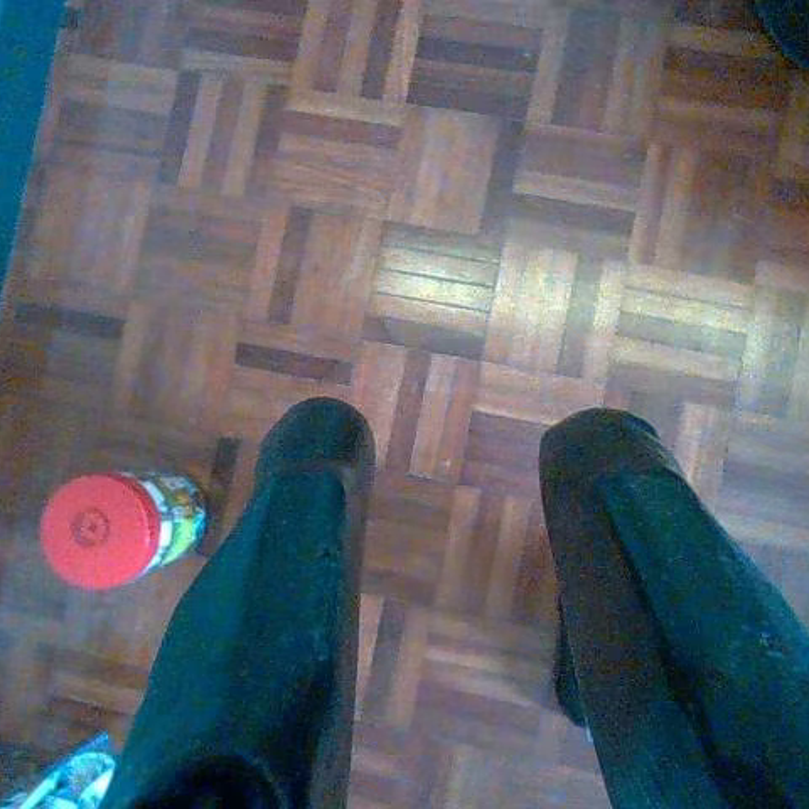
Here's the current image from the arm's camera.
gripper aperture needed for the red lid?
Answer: My estimate is 4 inches.
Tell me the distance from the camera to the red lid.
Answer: 23 inches.
